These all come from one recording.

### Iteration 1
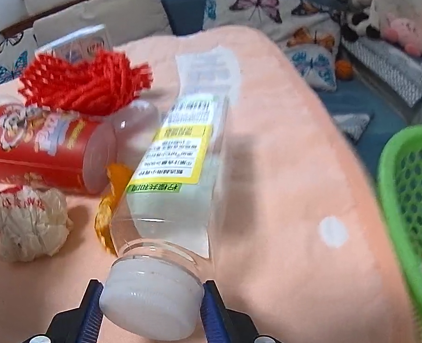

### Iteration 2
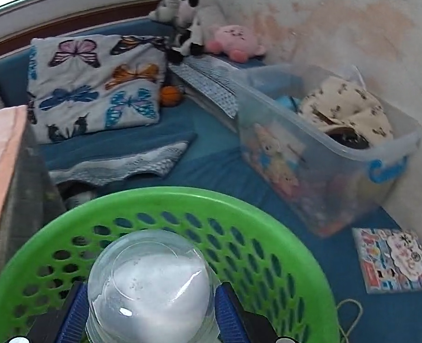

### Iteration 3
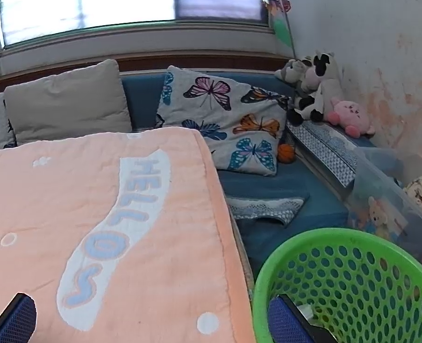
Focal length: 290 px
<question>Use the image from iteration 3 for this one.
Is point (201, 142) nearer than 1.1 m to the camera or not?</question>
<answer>Yes.</answer>
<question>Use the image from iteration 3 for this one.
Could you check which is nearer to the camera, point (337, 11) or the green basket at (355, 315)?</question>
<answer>The green basket at (355, 315).</answer>
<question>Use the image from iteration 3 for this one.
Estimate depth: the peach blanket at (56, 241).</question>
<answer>0.321 m.</answer>
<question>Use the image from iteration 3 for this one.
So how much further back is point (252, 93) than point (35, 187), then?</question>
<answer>0.873 m.</answer>
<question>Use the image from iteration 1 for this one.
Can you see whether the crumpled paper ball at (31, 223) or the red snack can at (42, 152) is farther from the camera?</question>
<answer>The red snack can.</answer>
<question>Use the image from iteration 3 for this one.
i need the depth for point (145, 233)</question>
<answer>0.349 m.</answer>
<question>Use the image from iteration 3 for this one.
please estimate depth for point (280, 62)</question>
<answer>1.683 m.</answer>
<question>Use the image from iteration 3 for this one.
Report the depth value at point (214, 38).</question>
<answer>1.945 m.</answer>
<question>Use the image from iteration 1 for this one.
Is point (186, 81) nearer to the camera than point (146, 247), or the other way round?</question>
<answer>Point (146, 247).</answer>
